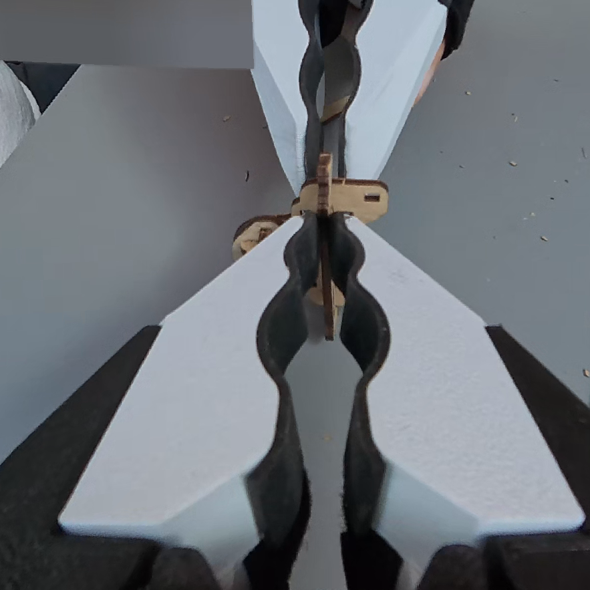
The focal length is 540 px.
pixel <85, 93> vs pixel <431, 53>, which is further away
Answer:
pixel <85, 93>
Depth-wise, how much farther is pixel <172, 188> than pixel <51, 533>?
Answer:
16.6 cm
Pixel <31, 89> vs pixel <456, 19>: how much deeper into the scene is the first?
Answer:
27.3 cm
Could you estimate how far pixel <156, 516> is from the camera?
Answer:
6.7 cm
